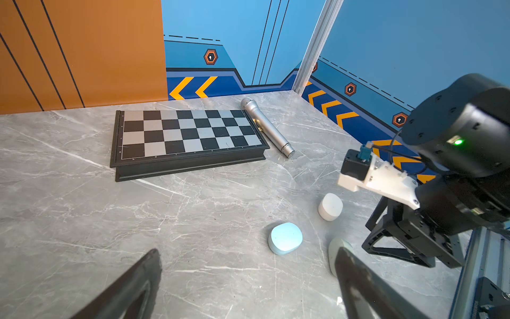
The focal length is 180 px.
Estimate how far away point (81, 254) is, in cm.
24.1
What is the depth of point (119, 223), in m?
0.278
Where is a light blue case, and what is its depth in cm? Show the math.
Position in the image: (285, 236)
Opposite edges: (269, 245), (301, 231)
Size in pixels = sqrt((301 - 269)**2 + (245 - 231)**2) = 35 px
Physical size ~ 6.1 cm
Depth = focal length * physical size / size in pixels = 180 * 6.1 / 35 = 31.4 cm
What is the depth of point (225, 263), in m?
0.276
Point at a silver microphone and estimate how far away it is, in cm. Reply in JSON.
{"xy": [248, 104], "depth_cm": 54.8}
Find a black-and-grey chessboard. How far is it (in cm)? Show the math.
Position in the image: (163, 142)
Opposite edges: (112, 146), (255, 126)
Size in pixels = sqrt((255 - 112)**2 + (146 - 126)**2) = 144 px
Physical size ~ 31.2 cm
Depth = focal length * physical size / size in pixels = 180 * 31.2 / 144 = 39.0 cm
